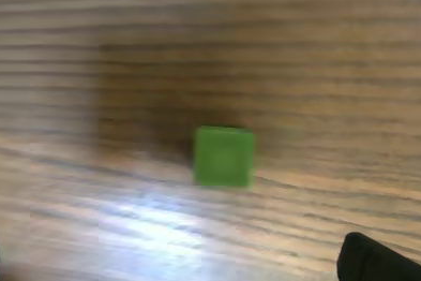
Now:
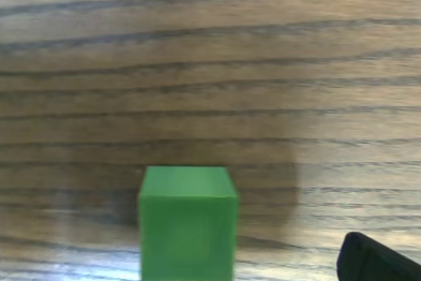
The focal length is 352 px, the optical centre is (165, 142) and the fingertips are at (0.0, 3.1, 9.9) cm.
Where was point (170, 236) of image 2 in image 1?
[213, 157]
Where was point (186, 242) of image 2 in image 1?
[222, 161]
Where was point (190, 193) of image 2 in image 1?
[225, 133]
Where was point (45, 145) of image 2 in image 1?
[135, 107]
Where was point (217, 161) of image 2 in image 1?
[240, 124]
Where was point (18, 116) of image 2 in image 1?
[121, 86]
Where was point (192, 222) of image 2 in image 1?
[226, 149]
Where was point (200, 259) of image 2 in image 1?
[230, 172]
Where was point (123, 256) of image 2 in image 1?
[176, 187]
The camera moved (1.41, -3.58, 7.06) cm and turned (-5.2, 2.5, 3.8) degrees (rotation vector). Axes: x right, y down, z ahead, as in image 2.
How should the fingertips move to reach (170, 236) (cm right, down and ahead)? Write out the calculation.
In image 1: (213, 157)
Lens distortion: small
With the camera's turn undone = (213, 157) rotated by (5.2, -2.5, -3.8) degrees = (197, 122)
Shift in y = 122 - 236 = -114 px
Pixels from centre = 122 - 142 = -20 px
Depth = (focal length * move down - pixels from centre * move ahead) / shift = (352 * (-3.58) - (-20) * 7.06) / (-114) = (-1260.16 - (-141.2)) / (-114) = -1118.96 / (-114) = 9.8 cm
Right of the camera = (x - centre x) * depth / focal length = (170 - 165) * 9.8 / 352 = 0.1 cm
Down from the camera = (y - centre y) * depth / focal length = (236 - 142) * 9.8 / 352 = 2.6 cm
Offset = (right, down, depth) - fingertips = (0.1, 2.6, 9.8) - (0.0, 3.1, 9.9) = (0.1, -0.5, -0.1) cm
Between the fingers? yes
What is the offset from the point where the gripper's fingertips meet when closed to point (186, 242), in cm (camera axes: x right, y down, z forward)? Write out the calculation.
In image 1: (222, 161)
Lens distortion: small
With the camera's turn undone = (222, 161) rotated by (5.2, -2.5, -3.8) degrees = (206, 126)
Shift in y = 126 - 242 = -116 px
Pixels from centre = 126 - 142 = -16 px
Depth = (focal length * move down - pixels from centre * move ahead) / shift = (352 * (-3.58) - (-16) * 7.06) / (-116) = (-1260.16 - (-112.96)) / (-116) = -1147.2 / (-116) = 9.9 cm
Right of the camera = (x - centre x) * depth / focal length = (186 - 165) * 9.9 / 352 = 0.6 cm
Down from the camera = (y - centre y) * depth / focal length = (242 - 142) * 9.9 / 352 = 2.8 cm
Offset = (right, down, depth) - fingertips = (0.6, 2.8, 9.9) - (0.0, 3.1, 9.9) = (0.6, -0.3, 0.0) cm
Between the fingers? yes
